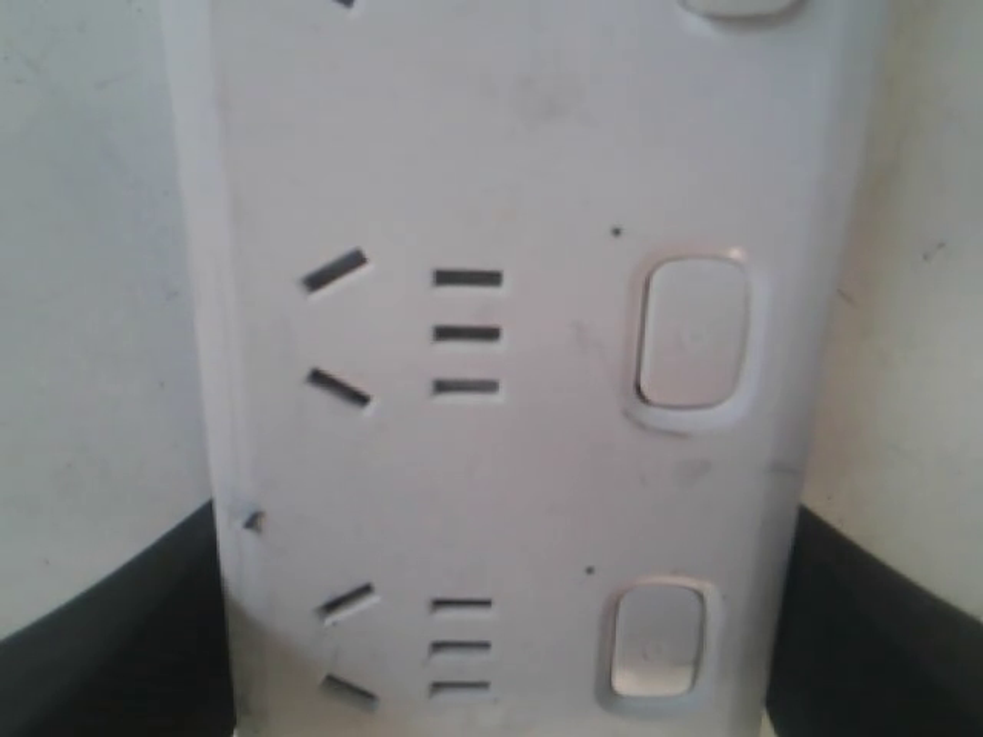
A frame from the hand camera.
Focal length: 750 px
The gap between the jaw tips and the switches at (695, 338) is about 2.2 inches.
